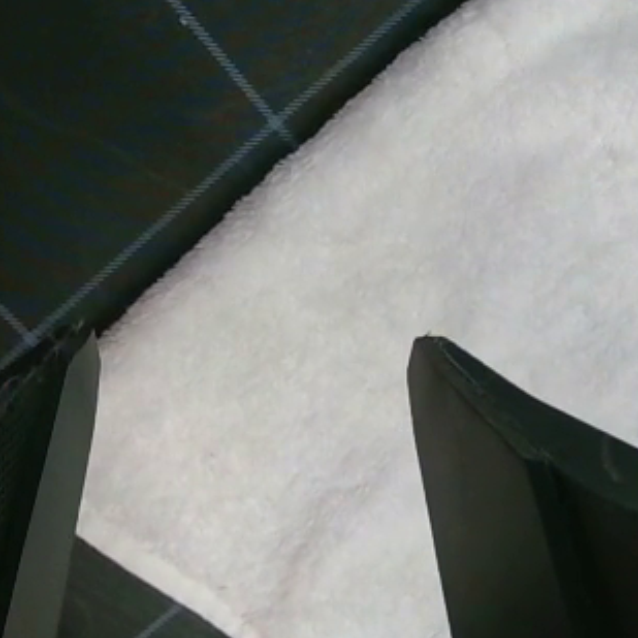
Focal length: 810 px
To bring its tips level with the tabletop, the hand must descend 0.115 meters.
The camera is 0.255 meters above the tabletop.
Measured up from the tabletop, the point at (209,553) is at 0.016 meters.
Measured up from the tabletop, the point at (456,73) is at 0.015 meters.
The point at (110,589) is 0.000 meters above the tabletop.
